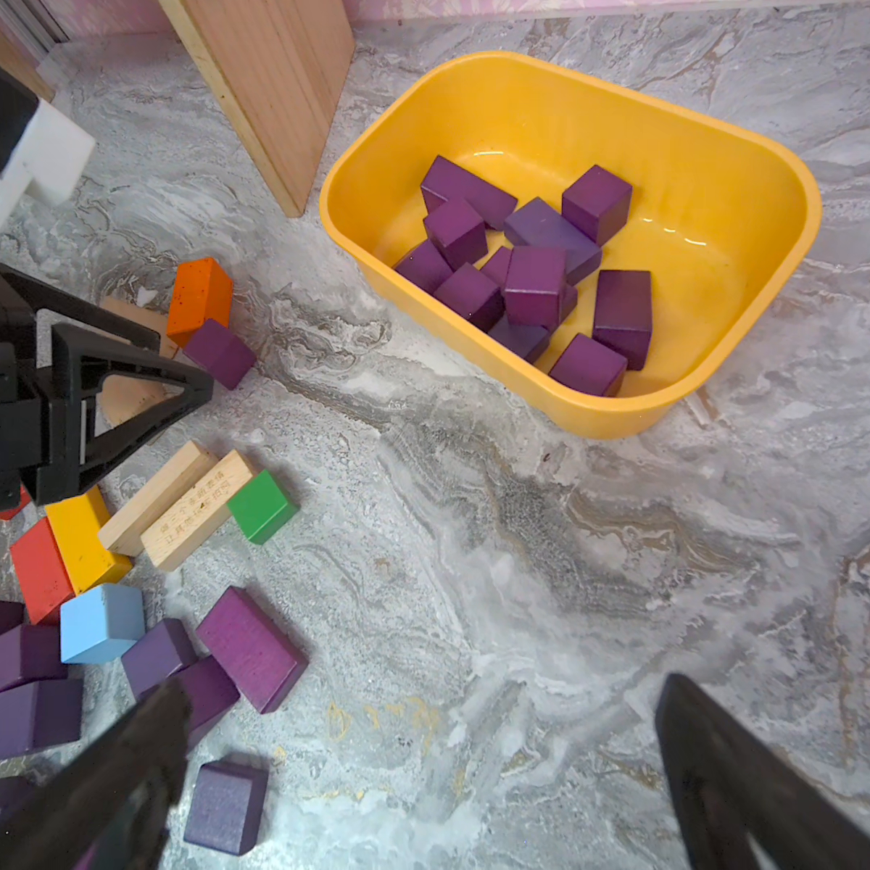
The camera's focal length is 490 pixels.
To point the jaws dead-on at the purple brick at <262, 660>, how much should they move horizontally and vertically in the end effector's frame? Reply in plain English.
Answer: Shift 0.080 m left and 0.126 m down.
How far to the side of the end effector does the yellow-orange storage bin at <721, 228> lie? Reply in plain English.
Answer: Approximately 0.172 m right.
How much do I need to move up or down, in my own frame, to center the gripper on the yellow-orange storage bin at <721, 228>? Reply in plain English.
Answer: Around 0.058 m up, I think.
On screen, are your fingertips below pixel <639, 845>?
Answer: No.
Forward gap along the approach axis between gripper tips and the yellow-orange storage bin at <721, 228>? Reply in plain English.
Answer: 0.235 m in the pointing direction.
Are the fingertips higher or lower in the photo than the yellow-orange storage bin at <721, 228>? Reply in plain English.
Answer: The fingertips are lower in the photo.
